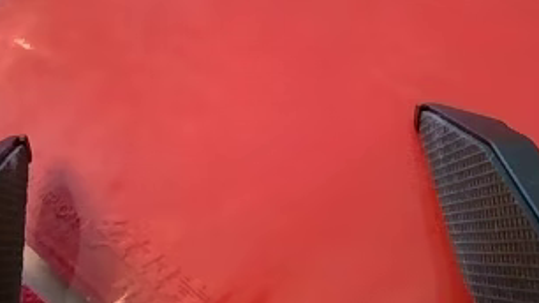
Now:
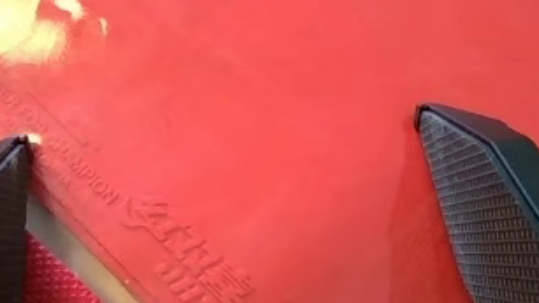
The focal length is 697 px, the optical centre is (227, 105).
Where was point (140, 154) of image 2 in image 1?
[109, 177]
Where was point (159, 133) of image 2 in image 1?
[127, 155]
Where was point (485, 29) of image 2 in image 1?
[446, 19]
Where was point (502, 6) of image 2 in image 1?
out of view
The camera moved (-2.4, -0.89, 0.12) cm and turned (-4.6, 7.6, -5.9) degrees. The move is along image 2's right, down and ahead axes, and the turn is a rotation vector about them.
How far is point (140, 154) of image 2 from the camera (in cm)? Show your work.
Match in image 1: (109, 177)
Lens distortion: small
With the camera's turn undone = (109, 177) rotated by (4.6, -7.6, 5.9) degrees = (8, 105)
Parallax in x = 8 - 140 = -132 px
Pixels from centre = 8 - 227 = -219 px
Depth = (focal length × move right - pixels from centre × move ahead) / parallax = (697 × (-2.4) - (-219) × 0.12) / (-132) = (-1672.8 - (-26.28)) / (-132) = -1646.52 / (-132) = 12.5 cm
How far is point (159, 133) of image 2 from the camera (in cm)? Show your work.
Match in image 1: (127, 155)
Lens distortion: small
With the camera's turn undone = (127, 155) rotated by (4.6, -7.6, 5.9) degrees = (29, 84)
Parallax in x = 29 - 159 = -130 px
Pixels from centre = 29 - 227 = -198 px
Depth = (focal length × move right - pixels from centre × move ahead) / parallax = (697 × (-2.4) - (-198) × 0.12) / (-130) = (-1672.8 - (-23.76)) / (-130) = -1649.04 / (-130) = 12.7 cm
